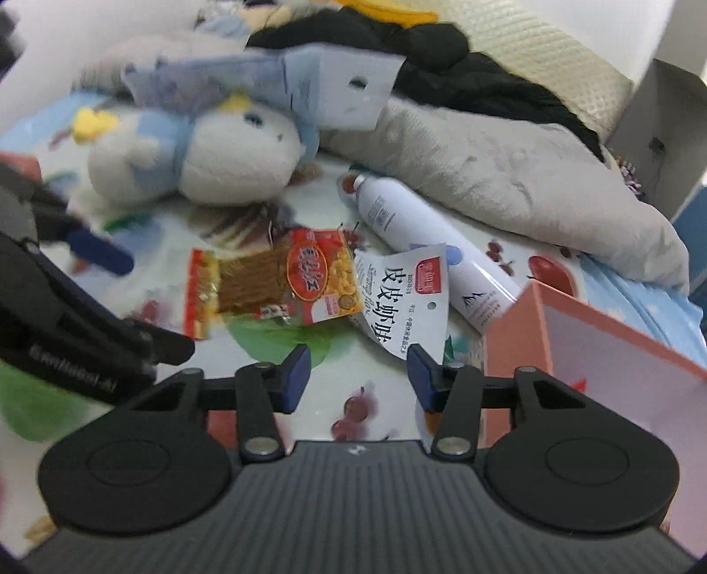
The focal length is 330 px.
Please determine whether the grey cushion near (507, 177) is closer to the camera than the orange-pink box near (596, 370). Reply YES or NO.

NO

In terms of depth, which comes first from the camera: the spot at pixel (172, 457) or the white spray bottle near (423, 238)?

the spot at pixel (172, 457)

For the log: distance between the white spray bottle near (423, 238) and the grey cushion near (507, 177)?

23.6 cm

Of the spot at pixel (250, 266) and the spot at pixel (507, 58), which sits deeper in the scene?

the spot at pixel (507, 58)

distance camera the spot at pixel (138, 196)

25.6 cm

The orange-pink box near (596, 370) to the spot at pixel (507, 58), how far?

166.3 cm

